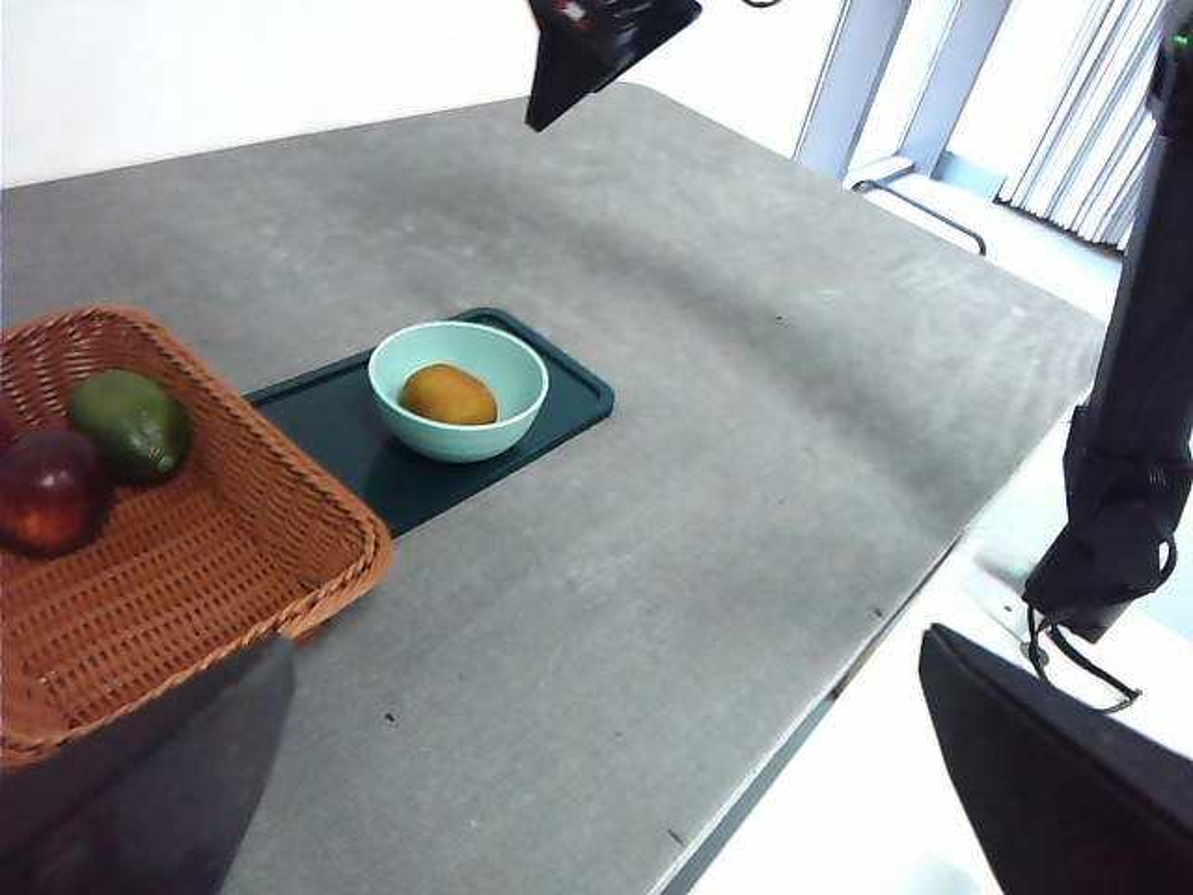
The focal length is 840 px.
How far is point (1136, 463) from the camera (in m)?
0.510
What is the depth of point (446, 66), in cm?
102.7
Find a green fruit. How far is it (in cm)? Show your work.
Position in the image: (133, 422)
Edge pixels: (96, 371), (171, 473)
Apparent size = √((171 - 96)² + (473 - 371)²) = 127 px
Real size ≈ 7.7 cm
Depth = focal length · real size / apparent size = 840 · 7.7 / 127 = 50.9 cm
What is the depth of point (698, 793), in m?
0.446
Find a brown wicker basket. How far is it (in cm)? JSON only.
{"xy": [168, 560], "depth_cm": 47.7}
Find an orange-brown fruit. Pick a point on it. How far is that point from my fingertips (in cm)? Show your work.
Where the fingertips would meet: pixel (617, 652), depth ≈ 12.3 cm
Orange-brown fruit: pixel (450, 394), depth ≈ 57.4 cm
Forward = object depth - fingertip depth = 57.4 - 12.3 = 45.1 cm
Right of the fingertips ≈ -11.0 cm
Down from the fingertips ≈ -6.7 cm
Total distance = √(forward² + right² + down²) = √(45.1² + (-11.0)² + (-6.7)²) = 46.9 cm
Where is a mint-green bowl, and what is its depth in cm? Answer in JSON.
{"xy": [489, 433], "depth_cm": 55.8}
